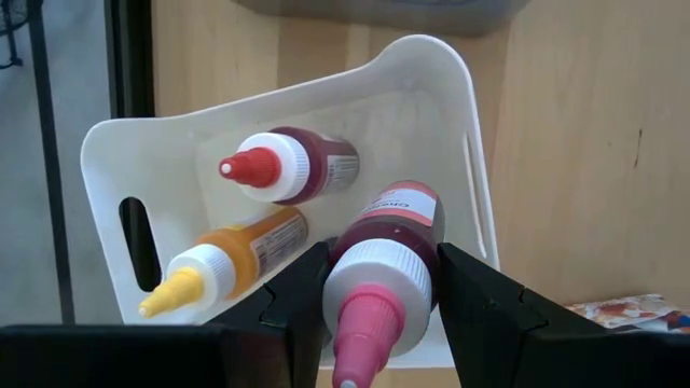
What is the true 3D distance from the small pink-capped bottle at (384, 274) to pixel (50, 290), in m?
1.918
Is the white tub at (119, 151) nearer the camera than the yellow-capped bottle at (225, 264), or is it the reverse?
yellow-capped bottle
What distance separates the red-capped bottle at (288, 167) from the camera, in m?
0.132
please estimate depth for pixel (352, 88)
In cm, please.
18.9
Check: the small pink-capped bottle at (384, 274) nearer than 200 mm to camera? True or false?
True.
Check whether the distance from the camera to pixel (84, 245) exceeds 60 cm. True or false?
True.
